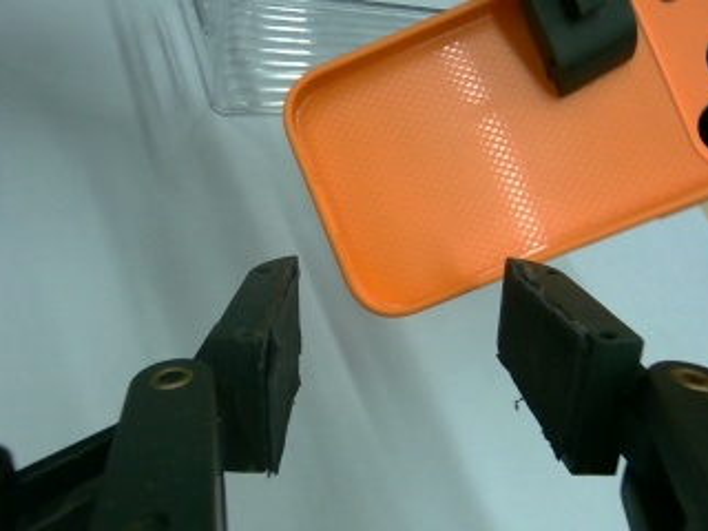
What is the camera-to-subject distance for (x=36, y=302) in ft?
0.592

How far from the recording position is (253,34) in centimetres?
28.8

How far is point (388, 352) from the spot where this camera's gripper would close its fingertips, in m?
0.116

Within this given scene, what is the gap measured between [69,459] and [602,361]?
7.6 centimetres

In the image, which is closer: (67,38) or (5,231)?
(5,231)

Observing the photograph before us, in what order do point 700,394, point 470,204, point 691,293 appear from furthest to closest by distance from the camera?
point 691,293 > point 470,204 > point 700,394

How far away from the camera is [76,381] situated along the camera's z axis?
17.3 centimetres

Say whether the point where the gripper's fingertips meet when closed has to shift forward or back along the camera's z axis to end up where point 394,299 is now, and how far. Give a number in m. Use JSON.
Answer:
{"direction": "forward", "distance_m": 0.026}

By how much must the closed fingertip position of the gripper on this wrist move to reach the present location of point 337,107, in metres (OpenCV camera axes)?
(-0.015, -0.052, 0.026)

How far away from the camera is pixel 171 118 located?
240 millimetres

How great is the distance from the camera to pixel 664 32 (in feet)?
0.438

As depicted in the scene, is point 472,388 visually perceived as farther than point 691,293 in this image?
No

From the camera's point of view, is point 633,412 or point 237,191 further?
point 237,191

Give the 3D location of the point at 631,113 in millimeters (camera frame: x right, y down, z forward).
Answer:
(79, -43, 135)

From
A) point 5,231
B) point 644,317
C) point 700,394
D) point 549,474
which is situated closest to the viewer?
point 700,394

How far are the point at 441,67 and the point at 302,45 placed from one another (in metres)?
0.189

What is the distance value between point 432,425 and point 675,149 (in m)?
0.143

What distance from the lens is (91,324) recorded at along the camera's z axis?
7.25 inches

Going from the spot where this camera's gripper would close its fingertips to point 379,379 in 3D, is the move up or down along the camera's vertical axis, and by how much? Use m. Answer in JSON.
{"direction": "down", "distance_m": 0.045}

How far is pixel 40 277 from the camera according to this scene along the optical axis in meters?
0.185

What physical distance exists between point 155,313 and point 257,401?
0.450ft

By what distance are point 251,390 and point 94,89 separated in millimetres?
219

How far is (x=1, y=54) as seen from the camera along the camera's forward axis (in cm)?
22.3

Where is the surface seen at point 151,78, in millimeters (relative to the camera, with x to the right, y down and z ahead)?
(-104, -96, 247)

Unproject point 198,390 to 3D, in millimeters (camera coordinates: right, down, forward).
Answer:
(-21, 17, 66)

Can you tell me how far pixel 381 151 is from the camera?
13.9cm

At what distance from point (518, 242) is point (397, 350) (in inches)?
4.09
